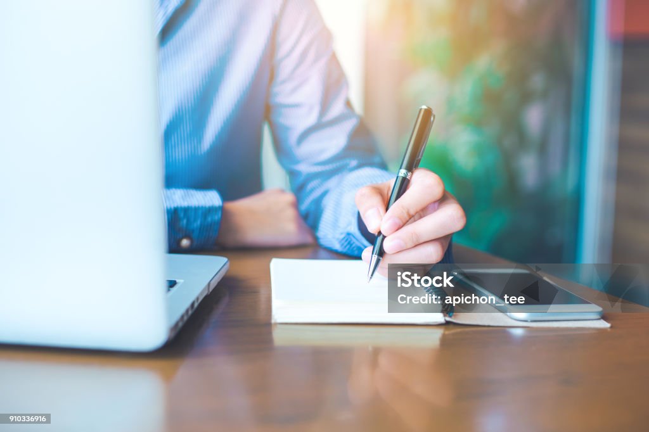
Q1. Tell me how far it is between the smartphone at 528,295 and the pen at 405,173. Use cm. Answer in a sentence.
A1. As the crow flies, the smartphone at 528,295 to the pen at 405,173 is 13.2 cm.

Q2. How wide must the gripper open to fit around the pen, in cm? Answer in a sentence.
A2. The real-world width of the pen is close to 1.1 cm.

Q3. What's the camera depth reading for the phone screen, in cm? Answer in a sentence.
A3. The phone screen lies at roughly 52.0 cm from the camera.

